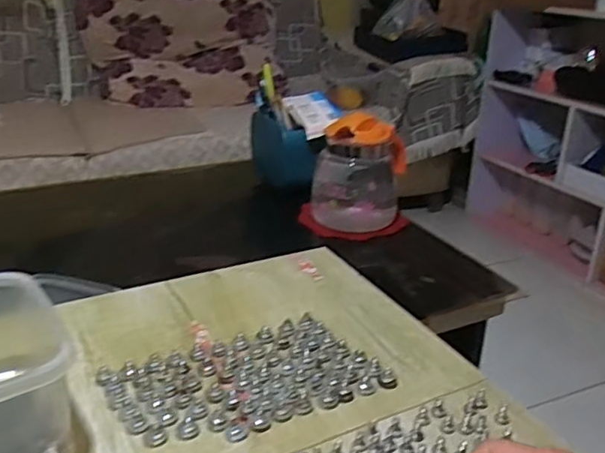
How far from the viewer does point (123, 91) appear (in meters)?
1.91

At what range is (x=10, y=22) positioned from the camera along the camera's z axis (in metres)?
1.99

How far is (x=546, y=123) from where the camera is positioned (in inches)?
69.84

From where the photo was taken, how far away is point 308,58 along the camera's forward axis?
2259 mm

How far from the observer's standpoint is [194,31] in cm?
202.0

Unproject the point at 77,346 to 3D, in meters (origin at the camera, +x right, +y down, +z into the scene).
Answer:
(-0.208, 0.111, 0.562)

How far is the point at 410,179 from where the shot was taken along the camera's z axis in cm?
209.1

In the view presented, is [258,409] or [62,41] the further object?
[62,41]

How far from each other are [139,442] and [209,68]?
65.86 inches

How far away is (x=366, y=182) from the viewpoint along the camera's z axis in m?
0.97

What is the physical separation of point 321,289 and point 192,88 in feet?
4.67

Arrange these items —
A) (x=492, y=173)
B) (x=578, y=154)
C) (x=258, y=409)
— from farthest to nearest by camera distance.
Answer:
(x=492, y=173), (x=578, y=154), (x=258, y=409)

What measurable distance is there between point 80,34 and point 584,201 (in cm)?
165.9

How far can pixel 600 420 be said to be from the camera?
5.514 feet

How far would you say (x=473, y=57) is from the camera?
79.79 inches

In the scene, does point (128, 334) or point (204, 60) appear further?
point (204, 60)

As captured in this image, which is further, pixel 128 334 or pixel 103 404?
pixel 128 334

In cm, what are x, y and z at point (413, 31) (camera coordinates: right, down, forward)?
(34.9, -61.2, 187.4)

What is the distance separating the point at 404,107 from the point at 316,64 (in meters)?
0.50

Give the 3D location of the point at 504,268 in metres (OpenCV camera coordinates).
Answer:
(0.720, 0.151, 2.121)

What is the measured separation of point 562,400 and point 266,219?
1117 millimetres

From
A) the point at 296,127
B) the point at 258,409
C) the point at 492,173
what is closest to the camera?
the point at 258,409

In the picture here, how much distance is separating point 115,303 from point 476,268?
529mm
